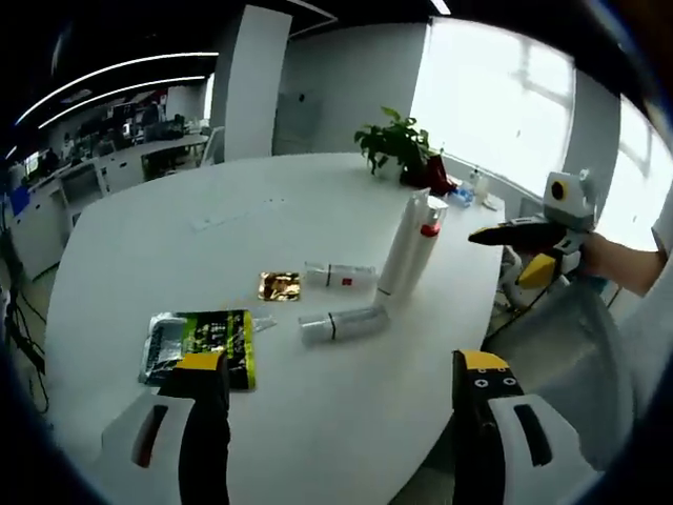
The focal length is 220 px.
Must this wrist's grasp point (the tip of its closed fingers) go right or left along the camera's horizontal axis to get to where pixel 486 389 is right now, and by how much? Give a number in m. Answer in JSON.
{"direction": "right", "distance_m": 0.059}

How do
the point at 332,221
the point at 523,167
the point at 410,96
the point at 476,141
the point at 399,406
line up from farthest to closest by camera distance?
the point at 410,96, the point at 476,141, the point at 523,167, the point at 332,221, the point at 399,406

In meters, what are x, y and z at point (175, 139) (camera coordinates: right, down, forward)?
(-2.060, -1.398, 1.918)

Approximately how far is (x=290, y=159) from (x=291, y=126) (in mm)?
2623

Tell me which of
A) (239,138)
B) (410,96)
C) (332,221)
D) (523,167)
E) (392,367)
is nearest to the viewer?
(392,367)

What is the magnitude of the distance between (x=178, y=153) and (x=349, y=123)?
7.993ft

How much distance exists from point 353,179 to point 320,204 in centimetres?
36.0

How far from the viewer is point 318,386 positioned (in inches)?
8.63

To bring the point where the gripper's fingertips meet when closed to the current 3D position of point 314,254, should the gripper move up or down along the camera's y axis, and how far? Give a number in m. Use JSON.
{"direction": "up", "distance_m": 0.047}

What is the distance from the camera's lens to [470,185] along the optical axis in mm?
944

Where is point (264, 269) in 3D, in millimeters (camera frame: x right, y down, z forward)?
(-132, 31, 368)

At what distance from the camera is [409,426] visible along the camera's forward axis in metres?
0.185

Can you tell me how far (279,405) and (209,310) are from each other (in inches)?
6.61

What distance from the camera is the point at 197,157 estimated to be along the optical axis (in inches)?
96.95

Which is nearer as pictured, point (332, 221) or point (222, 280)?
point (222, 280)

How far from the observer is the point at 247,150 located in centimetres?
249.8

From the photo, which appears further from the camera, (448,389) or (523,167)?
(523,167)

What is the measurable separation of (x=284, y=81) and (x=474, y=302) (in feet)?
13.475

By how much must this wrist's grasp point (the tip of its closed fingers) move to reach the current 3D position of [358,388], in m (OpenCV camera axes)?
(0.022, 0.108, 0.099)

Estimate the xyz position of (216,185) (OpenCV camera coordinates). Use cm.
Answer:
(-43.5, -23.1, 66.3)

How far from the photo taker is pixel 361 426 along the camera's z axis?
18.3cm

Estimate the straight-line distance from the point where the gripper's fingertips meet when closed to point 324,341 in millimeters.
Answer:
165

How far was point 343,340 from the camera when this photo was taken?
27.9cm

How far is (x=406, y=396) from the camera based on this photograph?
0.719 feet

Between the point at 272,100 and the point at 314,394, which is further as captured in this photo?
the point at 272,100

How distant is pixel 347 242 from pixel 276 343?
283mm

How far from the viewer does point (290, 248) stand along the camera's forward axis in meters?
0.432
